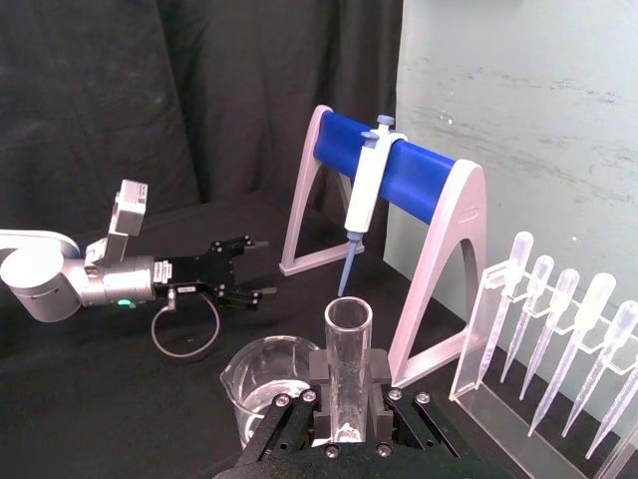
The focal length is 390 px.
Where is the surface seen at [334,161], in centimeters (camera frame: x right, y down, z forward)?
(2.3, -11.2, 55.6)

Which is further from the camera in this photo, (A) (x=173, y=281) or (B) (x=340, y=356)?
(A) (x=173, y=281)

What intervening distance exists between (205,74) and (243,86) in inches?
3.16

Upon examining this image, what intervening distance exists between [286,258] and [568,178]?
1.659 ft

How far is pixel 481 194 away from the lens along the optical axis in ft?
1.273

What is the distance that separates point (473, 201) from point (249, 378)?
0.284 m

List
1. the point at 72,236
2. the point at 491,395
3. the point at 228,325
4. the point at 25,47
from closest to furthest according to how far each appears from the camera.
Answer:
the point at 491,395 < the point at 228,325 < the point at 25,47 < the point at 72,236

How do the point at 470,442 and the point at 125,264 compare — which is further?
the point at 125,264

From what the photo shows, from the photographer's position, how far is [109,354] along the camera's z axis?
528 mm

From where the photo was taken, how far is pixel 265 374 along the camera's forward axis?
411 millimetres

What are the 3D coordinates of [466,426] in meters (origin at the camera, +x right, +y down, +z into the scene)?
(0.167, 0.210, 0.440)

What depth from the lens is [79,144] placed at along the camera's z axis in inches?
29.11

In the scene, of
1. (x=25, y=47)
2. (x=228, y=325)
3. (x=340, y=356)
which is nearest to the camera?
(x=340, y=356)

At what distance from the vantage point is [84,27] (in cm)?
65.6

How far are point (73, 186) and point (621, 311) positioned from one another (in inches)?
34.48

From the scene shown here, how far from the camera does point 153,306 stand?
24.01 inches

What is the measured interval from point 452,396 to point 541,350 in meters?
0.145

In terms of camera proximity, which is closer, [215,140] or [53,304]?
[53,304]

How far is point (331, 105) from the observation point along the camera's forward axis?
91.2 cm

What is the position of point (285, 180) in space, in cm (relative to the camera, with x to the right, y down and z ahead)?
(-8.2, -15.2, 99.0)

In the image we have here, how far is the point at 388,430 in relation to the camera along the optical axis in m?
0.131

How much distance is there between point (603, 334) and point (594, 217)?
1.439 ft

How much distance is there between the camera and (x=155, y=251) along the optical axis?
2.453 ft
